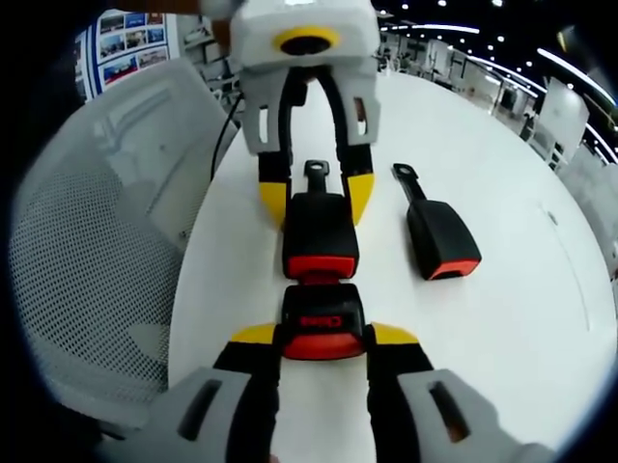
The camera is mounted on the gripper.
Q1. If I drew a straight line from the spot at pixel [348, 90] to the spot at pixel [469, 301], how long would it be in meters? Leave out the unit.
A1. 0.190

Q2. Estimate the camera's range to the spot at pixel [254, 317]. (in meters) Leave out the unit.
A2. 0.131

Q3. Length of the straight line joining the spot at pixel [422, 90] and the spot at pixel [251, 194] in meters? Leave out the unit.
A3. 0.987

Q4. Guess how far the spot at pixel [469, 301] is from the lens. (in meters) Leave out the unit.
A4. 0.131

